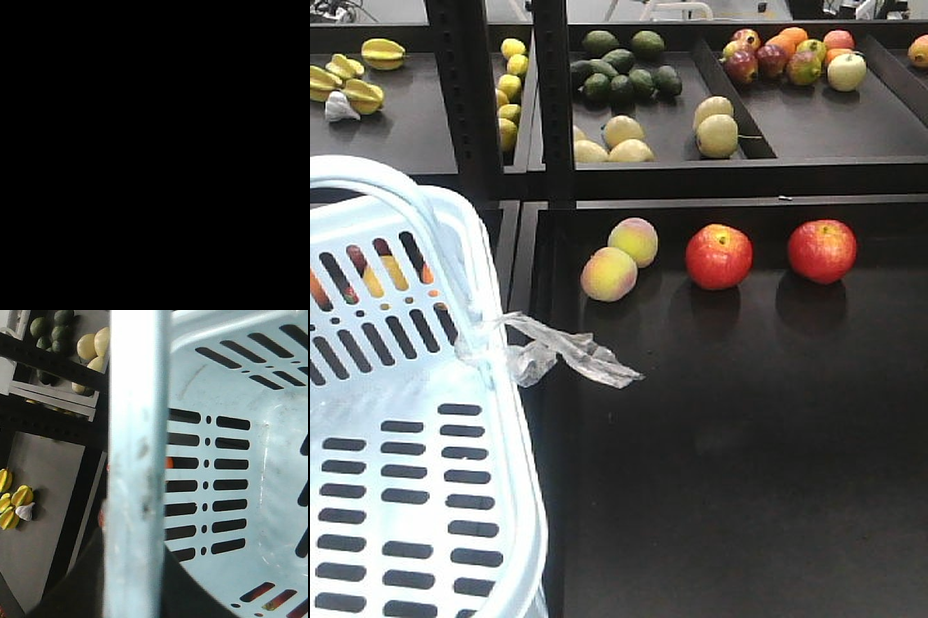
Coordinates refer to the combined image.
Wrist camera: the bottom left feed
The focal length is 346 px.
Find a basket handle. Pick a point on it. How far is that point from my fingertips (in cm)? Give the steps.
Where the fingertips would meet: pixel (126, 549), depth ~ 12.0 cm
Basket handle: pixel (134, 450), depth ~ 7.5 cm
Ahead = object depth - fingertip depth = 7.5 - 12.0 = -4.5 cm
Right of the fingertips ~ 0.2 cm
Down from the fingertips ~ -3.3 cm
Distance = sqrt(ahead**2 + right**2 + down**2) = sqrt((-4.5)**2 + 0.2**2 + (-3.3)**2) = 5.6 cm
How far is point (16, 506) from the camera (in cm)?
123.1
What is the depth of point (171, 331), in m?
0.19
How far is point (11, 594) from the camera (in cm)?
123.6
